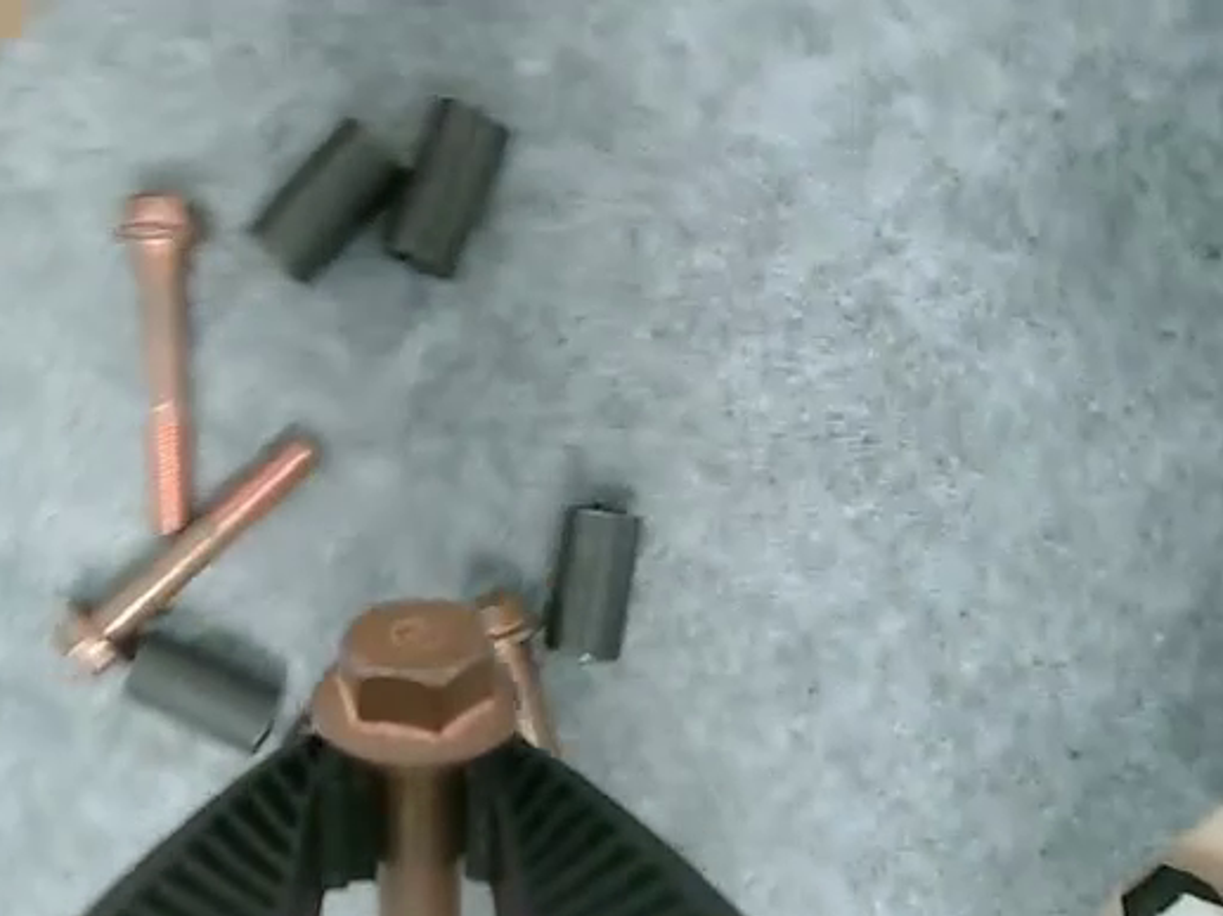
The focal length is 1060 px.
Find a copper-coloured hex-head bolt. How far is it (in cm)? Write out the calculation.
Location: (157, 230)
Edges: (157, 195), (157, 529)
Size in pixels = 529 - 195 = 334 px
Actual size ≈ 7.4 cm
Distance = focal length × actual size / size in pixels = 1060 × 7.4 / 334 = 23.5 cm
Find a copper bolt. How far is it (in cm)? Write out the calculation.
Location: (93, 637)
Edges: (69, 656), (299, 438)
Size in pixels = √((299 - 69)² + (656 - 438)²) = 317 px
Actual size ≈ 7.3 cm
Distance = focal length × actual size / size in pixels = 1060 × 7.3 / 317 = 24.4 cm
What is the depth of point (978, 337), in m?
0.245
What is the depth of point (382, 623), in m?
0.126
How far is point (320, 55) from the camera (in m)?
0.243
